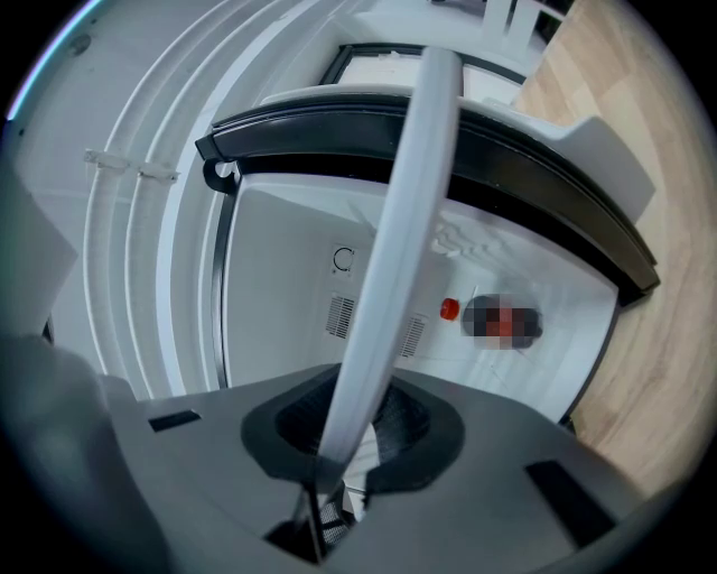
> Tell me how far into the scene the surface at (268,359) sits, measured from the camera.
Maybe 9.3 inches.
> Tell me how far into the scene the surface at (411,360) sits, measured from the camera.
Maybe 12.8 inches.
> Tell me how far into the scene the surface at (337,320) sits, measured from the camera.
Maybe 13.7 inches.
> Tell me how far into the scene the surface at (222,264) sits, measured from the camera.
Maybe 5.6 inches.
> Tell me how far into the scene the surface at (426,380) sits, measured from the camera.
Maybe 3.2 inches.
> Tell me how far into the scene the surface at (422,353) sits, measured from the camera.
Maybe 12.6 inches.
